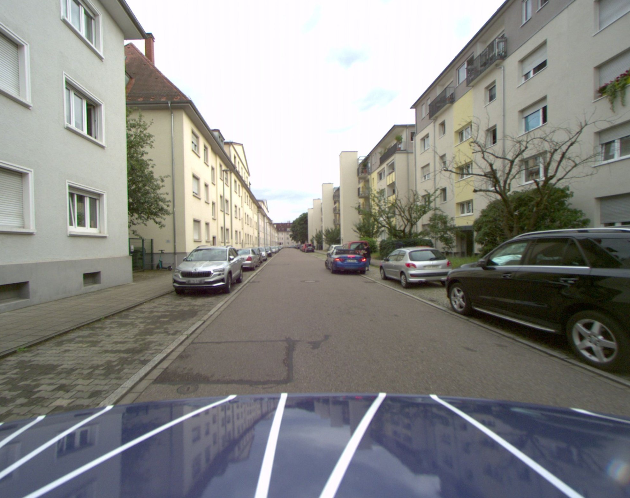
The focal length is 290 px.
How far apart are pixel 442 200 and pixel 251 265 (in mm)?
17582

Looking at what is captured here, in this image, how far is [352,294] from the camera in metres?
10.3

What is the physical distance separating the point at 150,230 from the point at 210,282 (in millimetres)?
11173

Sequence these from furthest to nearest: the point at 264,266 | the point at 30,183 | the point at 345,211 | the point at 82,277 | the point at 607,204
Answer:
the point at 345,211 > the point at 264,266 > the point at 607,204 > the point at 82,277 > the point at 30,183

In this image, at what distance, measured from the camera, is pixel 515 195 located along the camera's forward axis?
623 inches

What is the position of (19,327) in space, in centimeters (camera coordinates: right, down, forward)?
(-600, 159, 527)

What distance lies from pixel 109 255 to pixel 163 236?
7955mm

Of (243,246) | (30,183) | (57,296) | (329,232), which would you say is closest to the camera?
(30,183)

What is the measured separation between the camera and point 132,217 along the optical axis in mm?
14204

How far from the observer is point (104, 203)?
368 inches

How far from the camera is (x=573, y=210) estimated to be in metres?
14.5

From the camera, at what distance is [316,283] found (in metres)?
13.1

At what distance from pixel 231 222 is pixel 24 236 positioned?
84.7 feet

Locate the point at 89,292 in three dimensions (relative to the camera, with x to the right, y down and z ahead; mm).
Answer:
(-7117, 1365, 8402)

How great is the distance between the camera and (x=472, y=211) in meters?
22.2

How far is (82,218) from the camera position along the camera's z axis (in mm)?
8556

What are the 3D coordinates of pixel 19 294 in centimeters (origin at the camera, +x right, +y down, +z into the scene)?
(-703, 108, 618)

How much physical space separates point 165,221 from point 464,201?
20.4 meters

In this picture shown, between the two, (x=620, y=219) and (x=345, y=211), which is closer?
(x=620, y=219)

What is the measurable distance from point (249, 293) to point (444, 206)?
20.4m

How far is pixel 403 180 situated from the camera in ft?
117

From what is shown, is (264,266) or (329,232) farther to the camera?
(329,232)

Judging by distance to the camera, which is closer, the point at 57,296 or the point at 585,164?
the point at 57,296
